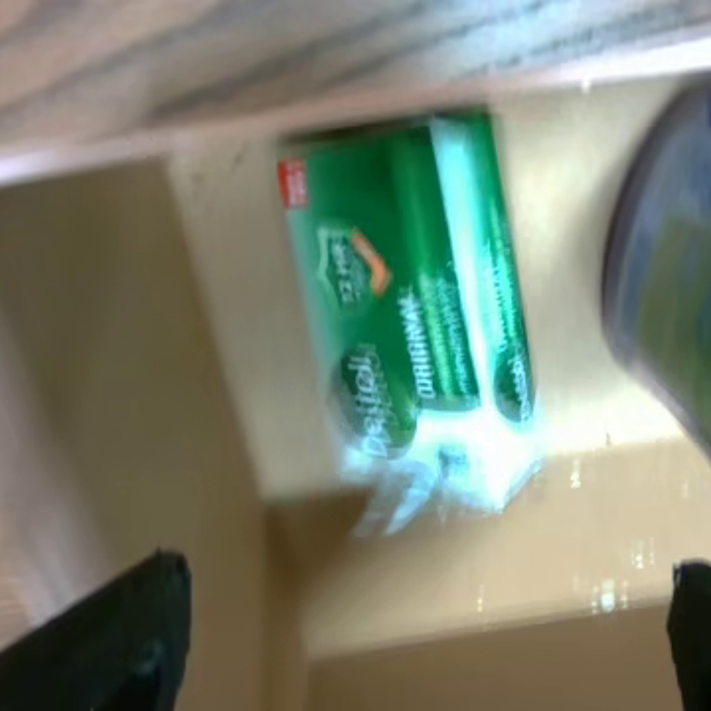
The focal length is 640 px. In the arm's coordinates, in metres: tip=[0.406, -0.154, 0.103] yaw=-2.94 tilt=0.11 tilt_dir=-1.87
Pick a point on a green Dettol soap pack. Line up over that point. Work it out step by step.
Green Dettol soap pack: pixel (392, 196)
Where the gripper would land: (420, 392)
Gap right in the picture ≈ -0.006 m
Gap up in the picture ≈ 0.048 m
Picture right, in the arm's axes = (cos(yaw), sin(yaw)) = (cos(-2.94), sin(-2.94)) = (-0.980, -0.200)
Picture up, in the arm's axes = (-sin(yaw), cos(yaw)) = (0.200, -0.980)
Move = gap right × picture right + gap up × picture up = -0.006 × (-0.980, -0.200) + 0.048 × (0.200, -0.980) = (0.015, -0.046) m
Target = tip + move = (0.406, -0.154) + (0.015, -0.046) = (0.421, -0.200) m
Distance to move = √(0.015² + (-0.046)²) = 0.048 m
Lined up before moving (within 0.02 m)? 0.048 ≥ 0.02, so no
